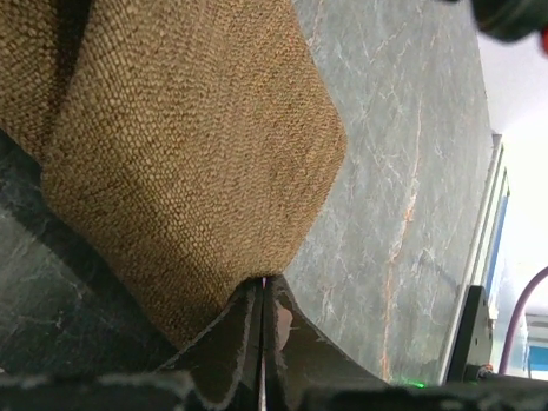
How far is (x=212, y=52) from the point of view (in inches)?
4.78

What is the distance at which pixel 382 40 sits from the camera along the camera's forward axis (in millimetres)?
252

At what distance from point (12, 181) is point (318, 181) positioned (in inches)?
3.91

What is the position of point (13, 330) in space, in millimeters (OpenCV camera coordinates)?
(-47, 23, 91)

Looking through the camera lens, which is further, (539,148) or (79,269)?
(539,148)

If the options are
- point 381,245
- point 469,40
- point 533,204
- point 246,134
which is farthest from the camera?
point 533,204

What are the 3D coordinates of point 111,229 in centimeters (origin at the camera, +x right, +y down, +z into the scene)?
(-3.3, 0.5, 10.3)

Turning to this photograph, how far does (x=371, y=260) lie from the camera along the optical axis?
0.769 ft

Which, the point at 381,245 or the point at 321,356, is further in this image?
the point at 381,245

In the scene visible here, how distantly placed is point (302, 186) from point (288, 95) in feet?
0.093

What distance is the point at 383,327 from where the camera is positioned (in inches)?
9.69

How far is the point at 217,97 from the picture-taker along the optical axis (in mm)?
123

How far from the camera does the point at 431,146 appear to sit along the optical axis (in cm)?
32.2

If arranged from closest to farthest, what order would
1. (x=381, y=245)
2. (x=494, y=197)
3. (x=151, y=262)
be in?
(x=151, y=262) < (x=381, y=245) < (x=494, y=197)

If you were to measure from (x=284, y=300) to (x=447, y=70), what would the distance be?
29.5 cm

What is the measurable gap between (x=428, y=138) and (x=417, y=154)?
2.3 centimetres

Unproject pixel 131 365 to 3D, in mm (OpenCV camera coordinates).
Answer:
(-32, 36, 114)

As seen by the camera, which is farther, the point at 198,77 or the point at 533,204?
the point at 533,204

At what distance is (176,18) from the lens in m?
0.108

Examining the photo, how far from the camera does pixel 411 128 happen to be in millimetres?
288

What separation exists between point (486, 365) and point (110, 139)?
374 millimetres

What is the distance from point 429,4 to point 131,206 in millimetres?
285

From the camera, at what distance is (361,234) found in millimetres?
224
